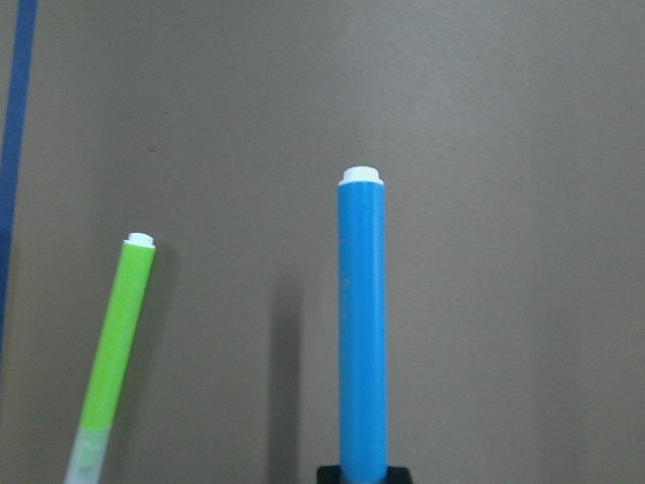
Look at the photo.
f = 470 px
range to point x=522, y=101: 249 millimetres
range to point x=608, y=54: 253 millimetres
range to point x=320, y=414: 232 millimetres
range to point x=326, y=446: 230 millimetres
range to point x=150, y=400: 231 millimetres
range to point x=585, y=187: 245 millimetres
